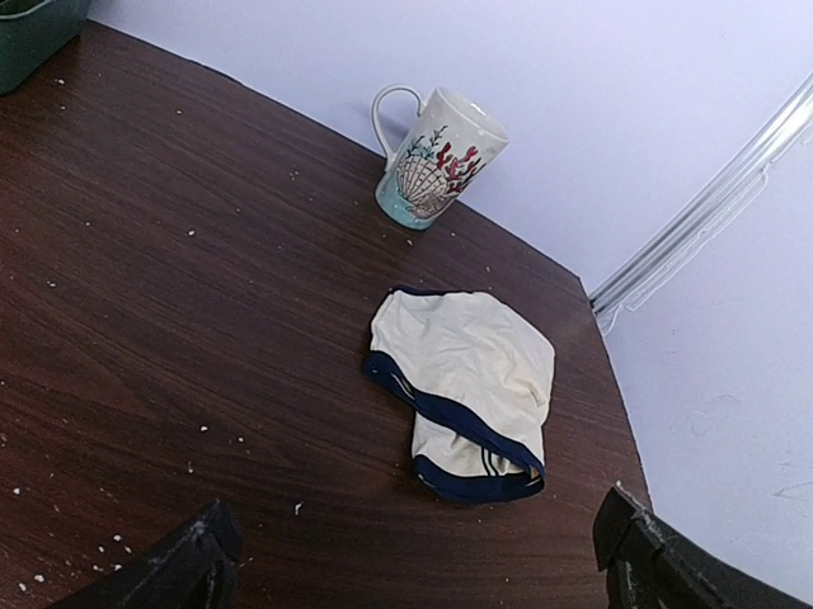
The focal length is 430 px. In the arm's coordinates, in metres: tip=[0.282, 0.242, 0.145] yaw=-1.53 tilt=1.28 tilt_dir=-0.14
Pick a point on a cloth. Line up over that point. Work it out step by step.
Cloth: at (455, 354)
Spot straight below the gripper: (275, 587)
Gap right in the picture: about 0.109 m
Gap up in the picture: about 0.189 m
Picture right, in the arm's axes = (cos(yaw), sin(yaw)) = (cos(-1.53), sin(-1.53)) = (0.041, -0.999)
Picture up, in the arm's axes = (-sin(yaw), cos(yaw)) = (0.999, 0.041)
Move = gap right * picture right + gap up * picture up = 0.109 * (0.041, -0.999) + 0.189 * (0.999, 0.041) = (0.193, -0.101) m
Goal = tip + move = (0.282, 0.242) + (0.193, -0.101) = (0.475, 0.141) m
Distance to move = sqrt(0.193^2 + (-0.101)^2) = 0.218 m
Lined up to begin with (within 0.02 m)? 0.218 >= 0.02, so no
